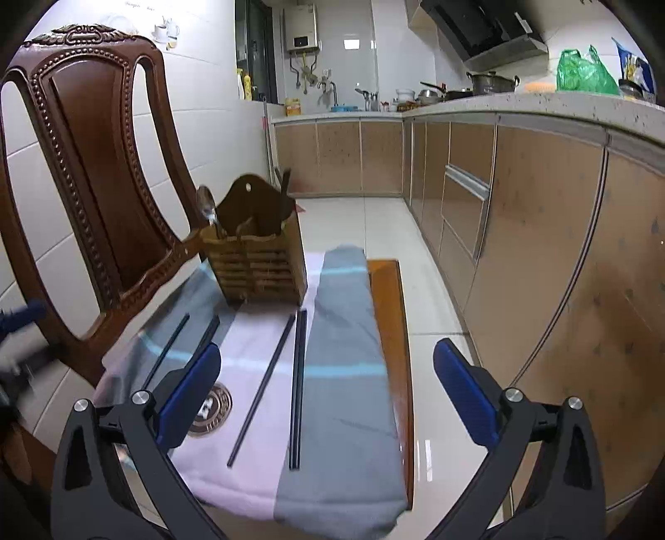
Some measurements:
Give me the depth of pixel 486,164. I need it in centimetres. Its depth is about 61.3 centimetres.
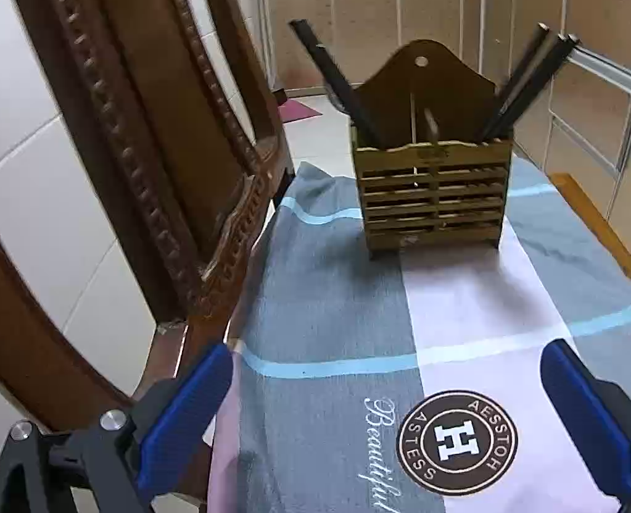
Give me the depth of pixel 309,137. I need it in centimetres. Its depth is about 169.7 centimetres.
